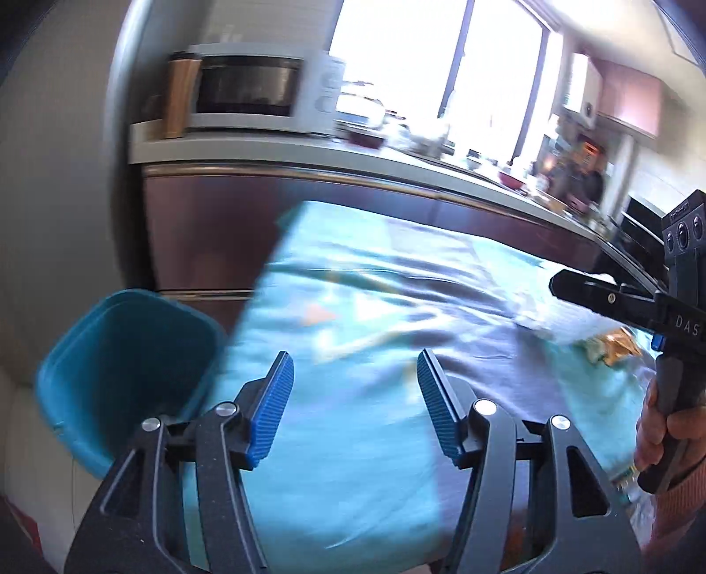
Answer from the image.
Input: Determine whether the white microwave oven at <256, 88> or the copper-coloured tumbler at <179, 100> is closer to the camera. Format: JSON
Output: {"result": "copper-coloured tumbler"}
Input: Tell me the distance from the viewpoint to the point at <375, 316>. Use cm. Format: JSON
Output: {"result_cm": 22.4}
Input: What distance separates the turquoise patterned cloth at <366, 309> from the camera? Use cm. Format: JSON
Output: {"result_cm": 22.8}
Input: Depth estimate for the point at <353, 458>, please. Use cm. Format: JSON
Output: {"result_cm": 12.3}
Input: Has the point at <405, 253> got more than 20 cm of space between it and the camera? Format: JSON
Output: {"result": true}
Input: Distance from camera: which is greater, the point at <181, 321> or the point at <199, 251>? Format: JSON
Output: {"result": "point at <199, 251>"}
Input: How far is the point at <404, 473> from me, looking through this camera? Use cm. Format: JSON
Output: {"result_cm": 12.0}
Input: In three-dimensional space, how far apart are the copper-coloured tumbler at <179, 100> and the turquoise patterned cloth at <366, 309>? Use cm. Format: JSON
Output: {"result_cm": 58.4}
